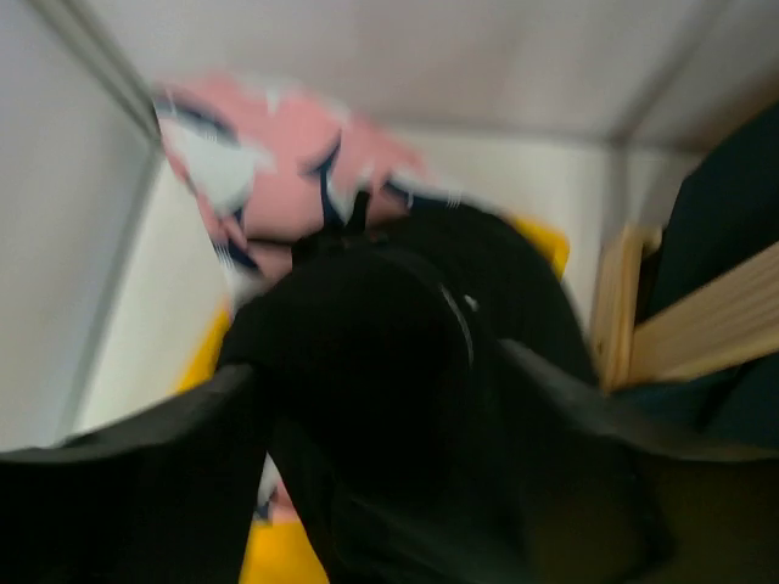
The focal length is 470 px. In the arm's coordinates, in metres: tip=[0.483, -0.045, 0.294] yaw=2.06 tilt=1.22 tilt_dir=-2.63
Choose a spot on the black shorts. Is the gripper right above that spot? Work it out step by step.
Black shorts: at (402, 341)
Spot straight below the gripper: (384, 349)
Error right in the picture ≈ 0.005 m
Error up in the picture ≈ 0.004 m
Picture right, in the arm's axes = (cos(yaw), sin(yaw)) = (cos(2.06), sin(2.06)) = (-0.470, 0.883)
Picture up, in the arm's axes = (-sin(yaw), cos(yaw)) = (-0.883, -0.470)
Move = error right * picture right + error up * picture up = 0.005 * (-0.470, 0.883) + 0.004 * (-0.883, -0.470) = (-0.006, 0.003) m
Target = tip + move = (0.483, -0.045) + (-0.006, 0.003) = (0.477, -0.042) m
Distance to move = sqrt((-0.006)^2 + 0.003^2) = 0.007 m
Lined up (within 0.02 m)? 0.007 < 0.02, so yes
